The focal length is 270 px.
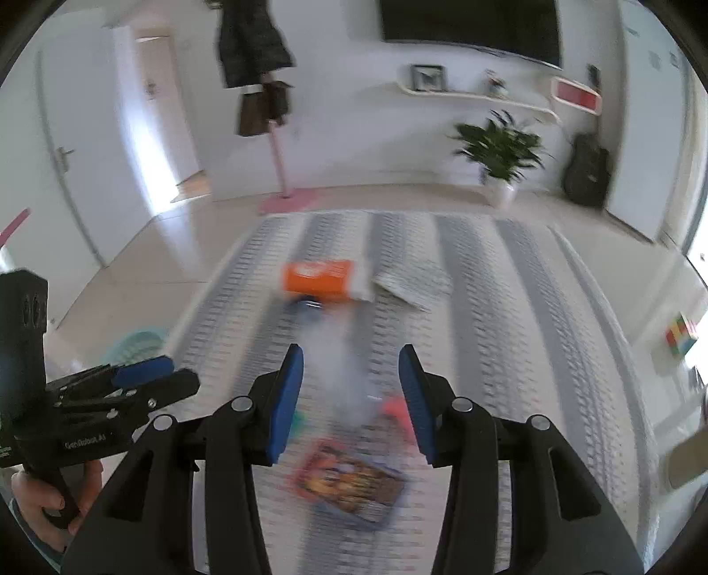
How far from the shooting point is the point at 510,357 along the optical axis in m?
0.272

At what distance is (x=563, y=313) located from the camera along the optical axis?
11.88 inches

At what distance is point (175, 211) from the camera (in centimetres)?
189.4

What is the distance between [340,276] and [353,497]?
23.5 centimetres

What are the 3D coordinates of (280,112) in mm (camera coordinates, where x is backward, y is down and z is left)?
(-1153, -890, 373)

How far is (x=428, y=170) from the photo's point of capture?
5.014ft

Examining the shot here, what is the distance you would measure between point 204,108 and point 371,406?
1.963 metres

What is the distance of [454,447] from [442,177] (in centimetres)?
173.1

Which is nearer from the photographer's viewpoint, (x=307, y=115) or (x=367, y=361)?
(x=367, y=361)

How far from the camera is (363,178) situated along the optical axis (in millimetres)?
1625

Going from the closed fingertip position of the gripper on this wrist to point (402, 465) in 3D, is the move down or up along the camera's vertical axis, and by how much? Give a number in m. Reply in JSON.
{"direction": "down", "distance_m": 0.125}

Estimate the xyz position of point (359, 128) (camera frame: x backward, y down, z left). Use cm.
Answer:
(-141.1, -92.6, -3.1)

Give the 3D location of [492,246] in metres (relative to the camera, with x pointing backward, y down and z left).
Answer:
(-0.423, -0.070, -0.237)

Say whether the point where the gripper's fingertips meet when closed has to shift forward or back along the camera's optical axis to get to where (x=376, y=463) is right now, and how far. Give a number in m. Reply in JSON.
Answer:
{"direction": "forward", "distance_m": 0.065}

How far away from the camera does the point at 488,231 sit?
1.498 feet

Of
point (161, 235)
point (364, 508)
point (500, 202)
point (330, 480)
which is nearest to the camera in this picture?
point (364, 508)

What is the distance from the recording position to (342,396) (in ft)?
0.878

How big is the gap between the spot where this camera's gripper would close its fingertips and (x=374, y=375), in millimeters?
165

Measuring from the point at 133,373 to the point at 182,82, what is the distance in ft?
6.643

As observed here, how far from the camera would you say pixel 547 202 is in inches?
53.48

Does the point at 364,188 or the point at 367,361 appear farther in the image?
the point at 364,188

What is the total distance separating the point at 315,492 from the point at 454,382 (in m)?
0.176

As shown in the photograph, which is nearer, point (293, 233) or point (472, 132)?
point (293, 233)

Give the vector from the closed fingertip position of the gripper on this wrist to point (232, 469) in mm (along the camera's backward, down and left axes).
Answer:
(80, 7, 30)

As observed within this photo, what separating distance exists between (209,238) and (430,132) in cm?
142.2

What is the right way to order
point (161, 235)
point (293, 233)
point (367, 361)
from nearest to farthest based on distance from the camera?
point (367, 361), point (293, 233), point (161, 235)

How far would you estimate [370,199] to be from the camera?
58.63 inches
